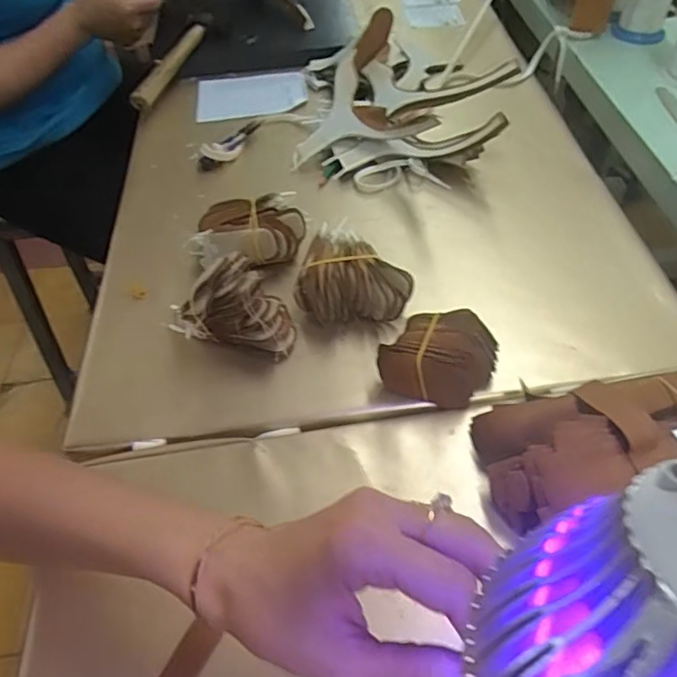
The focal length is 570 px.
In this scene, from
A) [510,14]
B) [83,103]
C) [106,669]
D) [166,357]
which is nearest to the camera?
[106,669]

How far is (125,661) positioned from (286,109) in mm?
610

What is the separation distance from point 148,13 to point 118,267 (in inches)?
15.31

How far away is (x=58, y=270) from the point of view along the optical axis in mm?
1432

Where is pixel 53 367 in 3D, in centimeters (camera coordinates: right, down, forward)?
(-56.4, 5.6, 116.7)

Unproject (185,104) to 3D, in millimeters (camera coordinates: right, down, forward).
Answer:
(-189, -291, 715)

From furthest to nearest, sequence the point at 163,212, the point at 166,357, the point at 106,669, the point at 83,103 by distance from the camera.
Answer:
the point at 83,103, the point at 163,212, the point at 166,357, the point at 106,669

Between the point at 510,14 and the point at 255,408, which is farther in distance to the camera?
the point at 510,14

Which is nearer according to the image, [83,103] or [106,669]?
[106,669]

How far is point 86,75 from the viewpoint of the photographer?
0.806 meters

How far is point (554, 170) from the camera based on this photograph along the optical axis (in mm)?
616

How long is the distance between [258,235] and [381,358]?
0.560 ft

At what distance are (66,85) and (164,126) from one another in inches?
8.51

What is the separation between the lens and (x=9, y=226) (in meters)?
0.930

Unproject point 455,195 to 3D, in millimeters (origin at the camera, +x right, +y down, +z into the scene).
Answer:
(126, -154, 602)

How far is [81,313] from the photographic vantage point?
1.440m

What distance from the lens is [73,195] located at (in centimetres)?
83.7

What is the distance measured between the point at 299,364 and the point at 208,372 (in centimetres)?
7.7

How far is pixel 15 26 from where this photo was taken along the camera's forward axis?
2.362 feet

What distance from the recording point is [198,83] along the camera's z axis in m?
0.741

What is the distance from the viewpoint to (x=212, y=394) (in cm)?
47.4

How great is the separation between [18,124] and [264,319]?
56.9 cm

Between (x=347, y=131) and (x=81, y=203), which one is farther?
(x=81, y=203)
